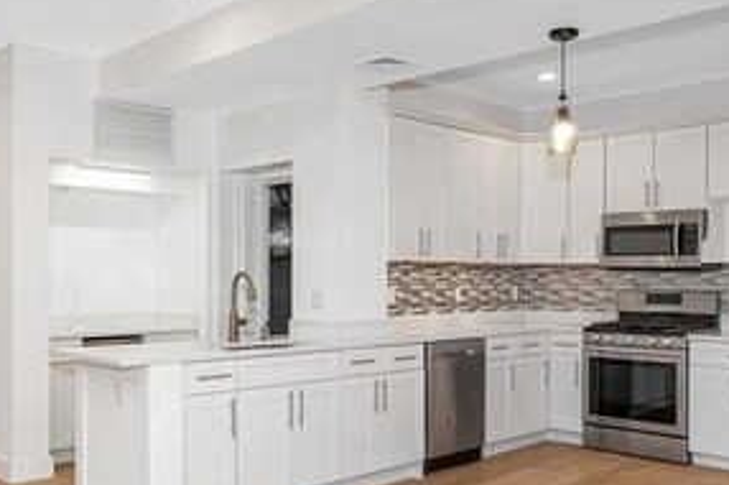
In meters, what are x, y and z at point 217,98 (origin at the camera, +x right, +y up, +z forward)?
(-1.04, 1.01, 5.67)

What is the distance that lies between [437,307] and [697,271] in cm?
201

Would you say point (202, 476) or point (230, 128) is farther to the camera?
point (230, 128)

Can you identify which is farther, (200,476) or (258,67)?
(258,67)

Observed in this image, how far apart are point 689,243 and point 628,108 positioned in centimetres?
129

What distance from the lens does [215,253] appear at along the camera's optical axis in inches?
249

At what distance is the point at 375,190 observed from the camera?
5.61 meters

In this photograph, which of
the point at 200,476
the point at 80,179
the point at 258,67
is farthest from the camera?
the point at 80,179

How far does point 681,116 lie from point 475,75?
167 cm

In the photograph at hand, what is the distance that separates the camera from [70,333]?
5.89 metres

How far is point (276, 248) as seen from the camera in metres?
6.49

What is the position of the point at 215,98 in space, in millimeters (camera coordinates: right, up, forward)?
(-1062, 1009, 5667)

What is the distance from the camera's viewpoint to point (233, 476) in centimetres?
416

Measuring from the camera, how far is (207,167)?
6.28 m

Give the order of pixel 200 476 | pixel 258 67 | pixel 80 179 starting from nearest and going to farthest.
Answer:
1. pixel 200 476
2. pixel 258 67
3. pixel 80 179

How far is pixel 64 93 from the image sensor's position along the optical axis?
214 inches

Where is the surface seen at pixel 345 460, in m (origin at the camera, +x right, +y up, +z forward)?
(-0.12, -1.32, 4.76)

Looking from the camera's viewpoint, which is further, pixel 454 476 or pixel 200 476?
pixel 454 476

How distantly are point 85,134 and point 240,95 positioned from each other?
1.12 m

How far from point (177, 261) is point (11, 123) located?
1748mm

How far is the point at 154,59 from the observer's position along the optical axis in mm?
5095

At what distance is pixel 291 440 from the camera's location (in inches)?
176

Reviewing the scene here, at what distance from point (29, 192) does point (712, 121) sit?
4.83 metres
